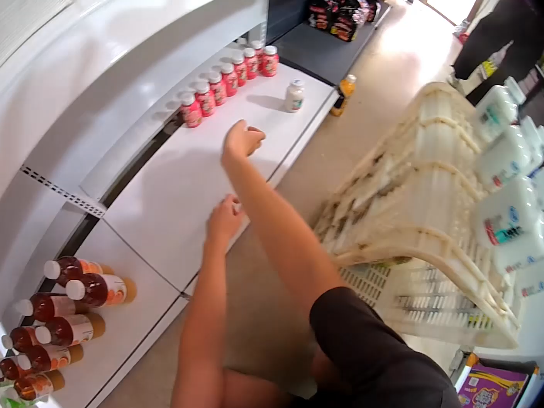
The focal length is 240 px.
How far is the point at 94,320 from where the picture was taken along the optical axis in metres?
0.460

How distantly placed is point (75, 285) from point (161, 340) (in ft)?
1.061

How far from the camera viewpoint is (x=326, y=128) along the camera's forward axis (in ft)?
3.075

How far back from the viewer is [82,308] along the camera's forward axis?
1.457ft

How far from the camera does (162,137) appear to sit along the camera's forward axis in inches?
31.59

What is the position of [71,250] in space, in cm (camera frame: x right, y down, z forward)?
(-60.6, 14.8, 52.6)

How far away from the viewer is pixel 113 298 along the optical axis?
16.27 inches

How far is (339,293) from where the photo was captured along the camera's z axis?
10.40 inches

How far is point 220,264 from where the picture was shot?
17.92 inches

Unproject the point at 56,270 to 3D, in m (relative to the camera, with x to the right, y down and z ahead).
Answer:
(-0.424, 0.140, 0.314)

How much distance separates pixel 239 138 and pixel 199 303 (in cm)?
31.6

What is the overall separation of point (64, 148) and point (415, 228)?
58.8 centimetres

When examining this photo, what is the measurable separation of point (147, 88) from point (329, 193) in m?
0.651

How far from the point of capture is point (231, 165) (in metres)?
0.413

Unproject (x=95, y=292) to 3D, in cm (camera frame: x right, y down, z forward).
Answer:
(-35.8, 19.0, 36.7)

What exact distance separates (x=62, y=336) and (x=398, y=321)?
0.917 metres

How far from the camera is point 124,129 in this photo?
1.494 feet

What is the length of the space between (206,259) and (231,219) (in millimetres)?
118
